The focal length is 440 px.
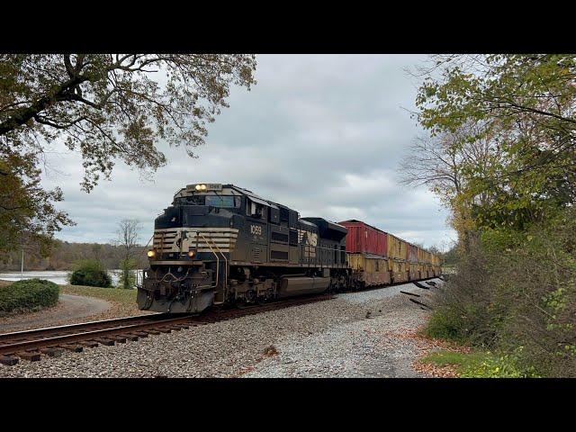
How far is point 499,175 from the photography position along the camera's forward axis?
833 centimetres

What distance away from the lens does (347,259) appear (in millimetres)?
25578

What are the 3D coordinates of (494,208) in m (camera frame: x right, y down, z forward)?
(4.32, -0.16, 9.24)

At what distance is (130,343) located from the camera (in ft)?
29.2

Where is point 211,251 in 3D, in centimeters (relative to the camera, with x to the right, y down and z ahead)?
(-218, 101, 1250)

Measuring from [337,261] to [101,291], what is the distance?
47.5 ft

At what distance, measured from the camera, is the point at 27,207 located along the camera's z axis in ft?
43.6

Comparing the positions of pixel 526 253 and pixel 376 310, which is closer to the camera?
pixel 526 253

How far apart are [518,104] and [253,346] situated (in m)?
6.88

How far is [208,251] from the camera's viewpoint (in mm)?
12508

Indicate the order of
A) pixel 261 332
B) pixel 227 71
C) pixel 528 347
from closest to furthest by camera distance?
pixel 528 347, pixel 261 332, pixel 227 71

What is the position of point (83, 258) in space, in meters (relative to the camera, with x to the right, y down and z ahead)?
(-15.76, 3.29, 34.00)

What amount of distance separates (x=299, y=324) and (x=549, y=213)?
7.03 metres

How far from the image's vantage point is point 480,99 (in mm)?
7488

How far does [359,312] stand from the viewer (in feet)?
52.7

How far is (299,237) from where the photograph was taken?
18000 mm

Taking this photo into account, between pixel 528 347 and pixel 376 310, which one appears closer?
pixel 528 347

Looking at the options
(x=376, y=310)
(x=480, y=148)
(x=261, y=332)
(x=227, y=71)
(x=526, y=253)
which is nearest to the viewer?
(x=526, y=253)

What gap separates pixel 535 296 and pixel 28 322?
15.3m

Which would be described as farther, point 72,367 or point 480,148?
point 480,148

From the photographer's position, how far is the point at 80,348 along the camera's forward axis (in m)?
8.08

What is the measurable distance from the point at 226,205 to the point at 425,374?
27.1 ft

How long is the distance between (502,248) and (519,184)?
4.93 m
